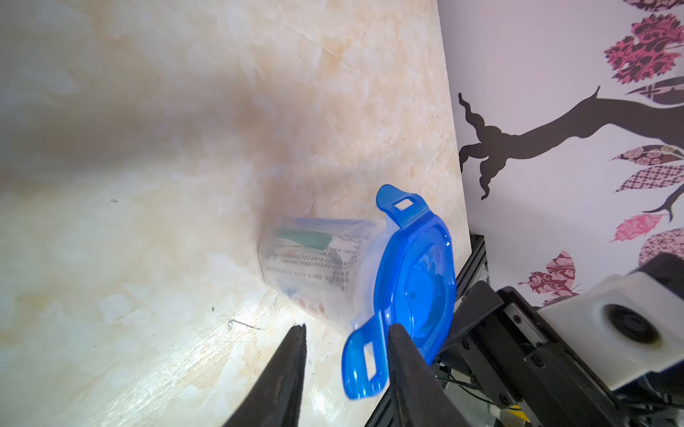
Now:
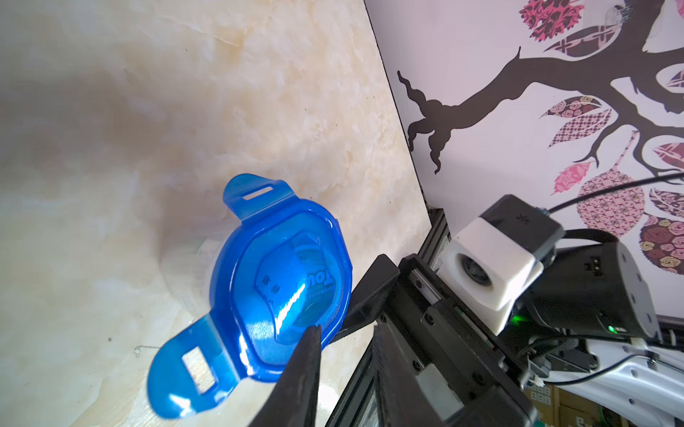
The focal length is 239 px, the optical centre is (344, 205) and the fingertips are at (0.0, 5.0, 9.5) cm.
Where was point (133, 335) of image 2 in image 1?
[229, 309]
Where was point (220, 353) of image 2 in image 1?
[382, 348]
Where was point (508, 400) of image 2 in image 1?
out of view
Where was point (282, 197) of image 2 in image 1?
[422, 211]
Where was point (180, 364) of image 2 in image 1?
[362, 353]
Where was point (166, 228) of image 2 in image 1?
[266, 216]
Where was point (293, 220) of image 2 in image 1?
[429, 233]
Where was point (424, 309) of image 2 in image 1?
[528, 348]
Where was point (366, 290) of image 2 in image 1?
[472, 314]
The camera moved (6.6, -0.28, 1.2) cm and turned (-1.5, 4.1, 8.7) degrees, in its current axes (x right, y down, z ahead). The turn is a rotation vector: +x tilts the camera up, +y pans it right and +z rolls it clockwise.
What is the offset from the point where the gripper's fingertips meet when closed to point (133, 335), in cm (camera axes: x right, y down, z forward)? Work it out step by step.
Same point in image 1: (229, 309)
Lens distortion: small
With the camera's turn undone = (229, 309) rotated by (1.5, -4.1, -8.7) degrees = (226, 323)
Shift in x = 226 − 133 = 93 px
Pixels from centre = 226 − 344 = -118 px
Depth = (focal length × move right − pixels from centre × move ahead) ÷ shift = (239 × 6.6 − (-118) × 1.2) ÷ 93 = (1577.4 − (-141.6)) ÷ 93 = 1719 ÷ 93 = 18.5 cm
Right of the camera ≈ -16.4 cm
Down from the camera ≈ 9.5 cm
Offset = (right, down, depth) − fingertips = (-16.4, 9.5, 18.5) − (0.0, 5.0, 9.5) = (-16.4, 4.5, 9.0) cm
Between the fingers? no
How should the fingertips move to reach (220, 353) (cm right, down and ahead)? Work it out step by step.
Same point in image 1: (382, 348)
Lens distortion: small
With the camera's turn undone = (382, 348) rotated by (1.5, -4.1, -8.7) degrees = (384, 332)
Shift in x = 384 − 220 = 164 px
Pixels from centre = 384 − 344 = 40 px
Depth = (focal length × move right − pixels from centre × move ahead) ÷ shift = (239 × 6.6 − 40 × 1.2) ÷ 164 = (1577.4 − 48) ÷ 164 = 1529.4 ÷ 164 = 9.3 cm
Right of the camera ≈ -4.9 cm
Down from the camera ≈ 5.4 cm
Offset = (right, down, depth) − fingertips = (-4.9, 5.4, 9.3) − (0.0, 5.0, 9.5) = (-4.9, 0.4, -0.2) cm
Between the fingers? maybe
